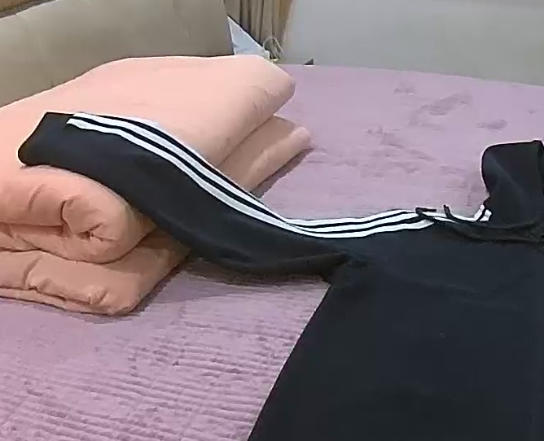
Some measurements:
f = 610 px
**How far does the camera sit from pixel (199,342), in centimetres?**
66.0 centimetres.

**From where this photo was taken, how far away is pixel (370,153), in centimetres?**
115.8 centimetres.

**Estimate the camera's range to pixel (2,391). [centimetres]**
60.9 centimetres.

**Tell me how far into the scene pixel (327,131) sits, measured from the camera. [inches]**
51.1 inches.

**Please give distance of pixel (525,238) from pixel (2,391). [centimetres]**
69.3 centimetres.

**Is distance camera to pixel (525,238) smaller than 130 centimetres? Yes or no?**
Yes.

